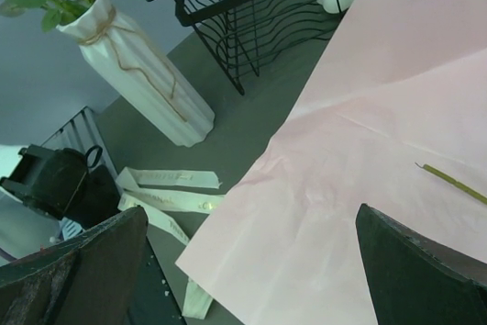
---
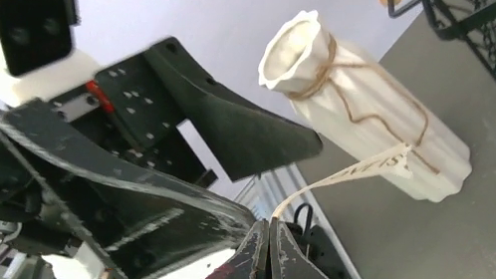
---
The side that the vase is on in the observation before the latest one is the left.
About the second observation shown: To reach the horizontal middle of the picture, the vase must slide left.
